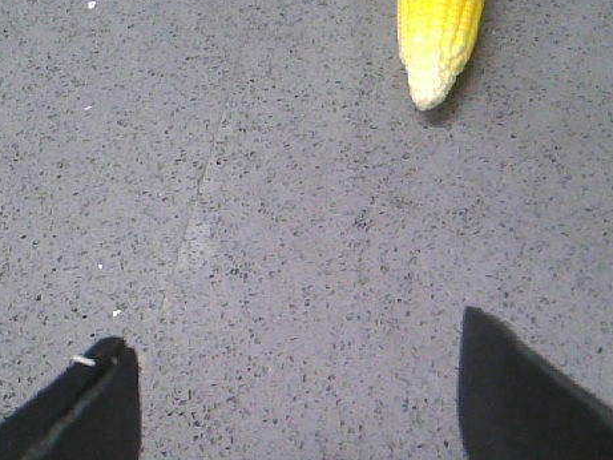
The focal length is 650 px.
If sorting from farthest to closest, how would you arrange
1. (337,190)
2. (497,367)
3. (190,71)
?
(190,71), (337,190), (497,367)

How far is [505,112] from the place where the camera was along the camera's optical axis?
1.137ft

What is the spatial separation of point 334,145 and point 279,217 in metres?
0.052

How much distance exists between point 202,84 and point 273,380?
18.1cm

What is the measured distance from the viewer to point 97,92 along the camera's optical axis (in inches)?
14.71

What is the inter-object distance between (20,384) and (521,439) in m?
0.247

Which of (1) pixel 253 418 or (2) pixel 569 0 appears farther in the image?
(2) pixel 569 0

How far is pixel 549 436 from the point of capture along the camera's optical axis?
0.085 meters

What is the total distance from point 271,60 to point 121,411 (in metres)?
0.304

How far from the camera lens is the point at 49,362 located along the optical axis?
0.946ft

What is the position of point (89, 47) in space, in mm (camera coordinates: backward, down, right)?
(-396, -112, -133)

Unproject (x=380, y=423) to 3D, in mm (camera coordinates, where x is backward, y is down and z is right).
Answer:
(-265, 76, 29)

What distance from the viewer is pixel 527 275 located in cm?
29.4

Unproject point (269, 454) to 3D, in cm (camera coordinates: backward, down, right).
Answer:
(-26.1, 8.8, -1.5)

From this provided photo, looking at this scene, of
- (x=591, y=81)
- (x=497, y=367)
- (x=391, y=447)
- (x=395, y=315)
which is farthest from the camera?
(x=591, y=81)

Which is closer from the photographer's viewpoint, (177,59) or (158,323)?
(158,323)

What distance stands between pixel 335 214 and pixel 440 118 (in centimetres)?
8.2

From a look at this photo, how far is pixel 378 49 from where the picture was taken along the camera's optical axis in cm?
38.0

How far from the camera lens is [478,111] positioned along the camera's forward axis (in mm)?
349

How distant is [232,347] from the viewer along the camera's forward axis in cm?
28.6

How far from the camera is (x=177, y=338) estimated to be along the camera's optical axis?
0.290m

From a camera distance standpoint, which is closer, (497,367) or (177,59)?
(497,367)

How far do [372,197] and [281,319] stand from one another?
0.078 meters
